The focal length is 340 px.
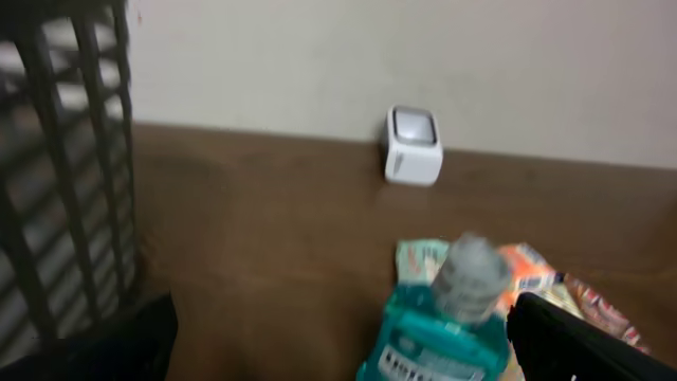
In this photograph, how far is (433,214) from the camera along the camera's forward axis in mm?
500

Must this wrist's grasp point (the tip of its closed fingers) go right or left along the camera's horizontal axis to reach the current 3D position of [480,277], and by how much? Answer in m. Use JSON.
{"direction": "right", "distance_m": 0.067}

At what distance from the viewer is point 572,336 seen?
7.1cm

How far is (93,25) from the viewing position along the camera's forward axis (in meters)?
0.159

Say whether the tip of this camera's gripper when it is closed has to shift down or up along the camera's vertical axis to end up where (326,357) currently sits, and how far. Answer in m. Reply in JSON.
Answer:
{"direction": "down", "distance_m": 0.110}

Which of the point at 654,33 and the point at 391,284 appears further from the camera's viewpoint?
the point at 654,33

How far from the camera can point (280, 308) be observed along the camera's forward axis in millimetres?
329

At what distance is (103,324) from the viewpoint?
0.072 m

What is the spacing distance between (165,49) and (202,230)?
31.8cm

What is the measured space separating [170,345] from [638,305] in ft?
1.727

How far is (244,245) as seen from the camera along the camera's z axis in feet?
1.275

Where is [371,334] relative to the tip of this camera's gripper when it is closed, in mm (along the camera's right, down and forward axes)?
(31, 101, 226)

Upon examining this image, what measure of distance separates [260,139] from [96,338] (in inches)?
21.99

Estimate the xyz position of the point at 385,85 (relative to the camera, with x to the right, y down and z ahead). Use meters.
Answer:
(0.081, -0.188, 0.611)

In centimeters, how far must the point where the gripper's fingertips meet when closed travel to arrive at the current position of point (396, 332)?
11.9

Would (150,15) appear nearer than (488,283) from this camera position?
No

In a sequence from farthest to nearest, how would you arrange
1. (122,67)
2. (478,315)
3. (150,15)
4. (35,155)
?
(150,15) → (122,67) → (478,315) → (35,155)

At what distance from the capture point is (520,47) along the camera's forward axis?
60.6 centimetres

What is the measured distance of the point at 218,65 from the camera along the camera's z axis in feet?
1.815

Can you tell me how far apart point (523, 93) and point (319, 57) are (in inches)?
15.69

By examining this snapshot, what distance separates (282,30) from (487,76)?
1.227 feet

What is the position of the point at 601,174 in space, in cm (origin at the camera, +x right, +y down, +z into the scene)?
(56.3, -3.6, 73.3)

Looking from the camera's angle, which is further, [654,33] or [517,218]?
[654,33]

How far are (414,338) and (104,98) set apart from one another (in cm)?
21.4

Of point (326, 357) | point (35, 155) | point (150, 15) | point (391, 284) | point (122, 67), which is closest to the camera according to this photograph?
point (35, 155)

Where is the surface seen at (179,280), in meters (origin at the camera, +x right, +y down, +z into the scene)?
(-0.158, 0.088, 0.335)

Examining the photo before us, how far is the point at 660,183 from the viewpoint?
0.749 meters
